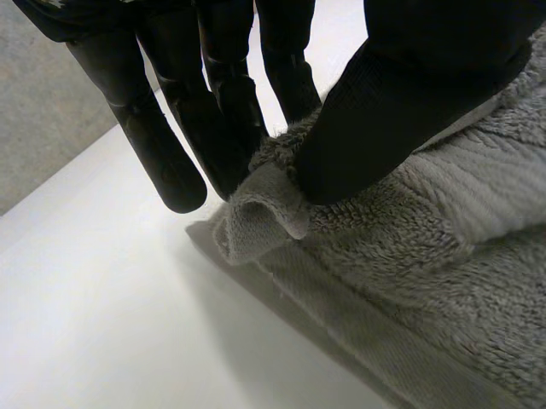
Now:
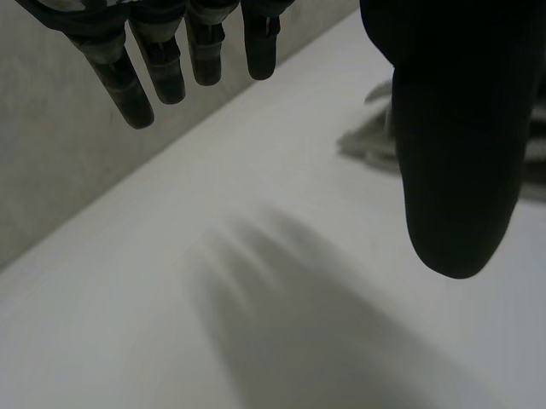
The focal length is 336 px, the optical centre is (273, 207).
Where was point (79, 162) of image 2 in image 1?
[54, 112]
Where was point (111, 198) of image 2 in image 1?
[95, 151]
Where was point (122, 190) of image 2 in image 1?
[107, 142]
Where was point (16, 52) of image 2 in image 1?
out of view
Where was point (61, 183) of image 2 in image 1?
[36, 136]
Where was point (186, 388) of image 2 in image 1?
[228, 331]
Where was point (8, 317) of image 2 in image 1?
out of view
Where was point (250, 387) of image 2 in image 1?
[314, 321]
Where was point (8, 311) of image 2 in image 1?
out of view
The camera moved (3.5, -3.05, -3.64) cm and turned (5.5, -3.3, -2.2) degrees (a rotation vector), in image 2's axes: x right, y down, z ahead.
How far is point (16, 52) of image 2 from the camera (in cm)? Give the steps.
Match in image 1: out of view, so can't triangulate
Depth ≈ 49.4 cm
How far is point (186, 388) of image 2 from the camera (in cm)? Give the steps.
Match in image 1: (228, 331)
Lens distortion: small
Corrected for the turn = (228, 331) rotated by (-5.5, 3.3, 2.2) degrees = (241, 367)
Disparity in x = 241 - 186 = 55 px
Pixels from centre = 241 - 273 = -32 px
Depth = (focal length * move right - pixels from centre * move ahead) / disparity = (336 * 3.5 - (-32) * (-3.64)) / 55 = (1176 - 116.48) / 55 = 1059.52 / 55 = 19.3 cm
